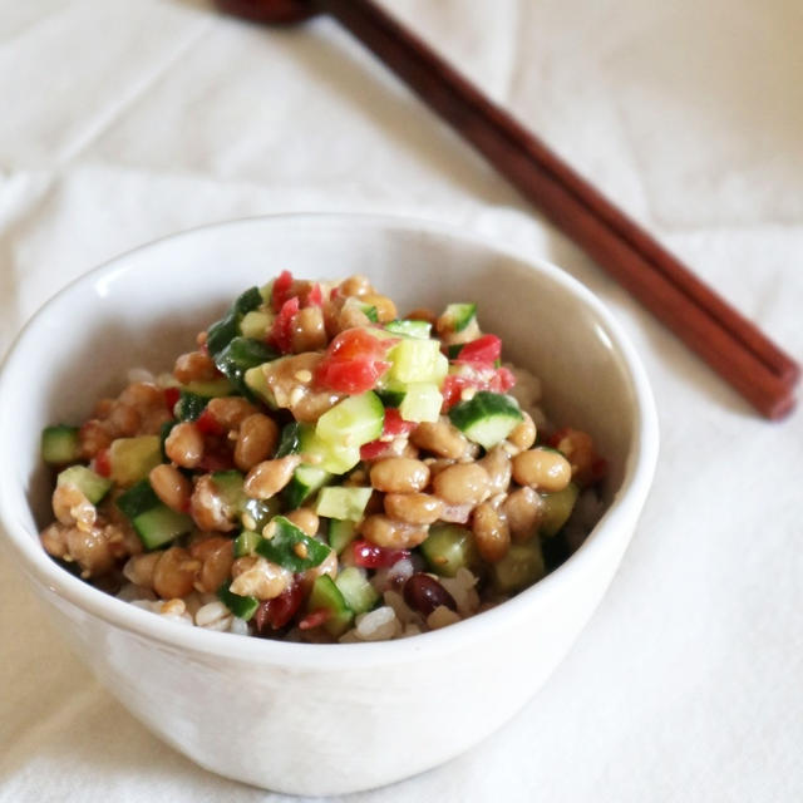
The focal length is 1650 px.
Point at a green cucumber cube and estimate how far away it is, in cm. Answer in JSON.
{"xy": [487, 418], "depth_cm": 29.5}
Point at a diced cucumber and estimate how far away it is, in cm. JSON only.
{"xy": [152, 516], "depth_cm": 29.5}
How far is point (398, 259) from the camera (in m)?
0.343
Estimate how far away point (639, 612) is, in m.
0.332
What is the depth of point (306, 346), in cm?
29.8
